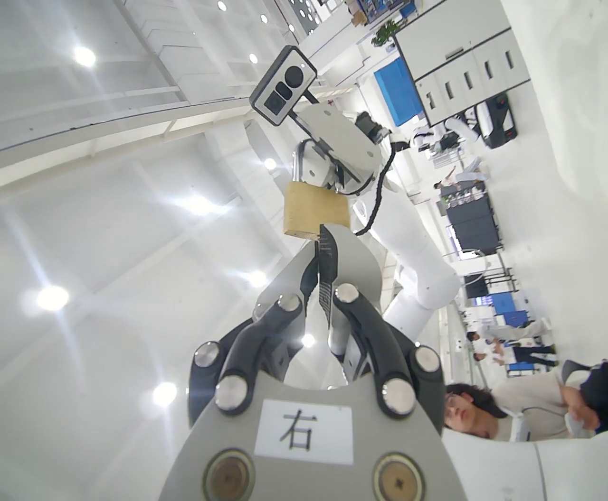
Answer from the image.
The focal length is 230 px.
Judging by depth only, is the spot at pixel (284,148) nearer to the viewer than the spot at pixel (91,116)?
no

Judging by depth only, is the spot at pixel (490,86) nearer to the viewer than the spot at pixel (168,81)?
yes

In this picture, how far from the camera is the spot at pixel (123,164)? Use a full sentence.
The photo places the spot at pixel (123,164) at a depth of 3.19 m.

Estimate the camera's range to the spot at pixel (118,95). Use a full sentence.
The spot at pixel (118,95) is at a depth of 3.03 m.

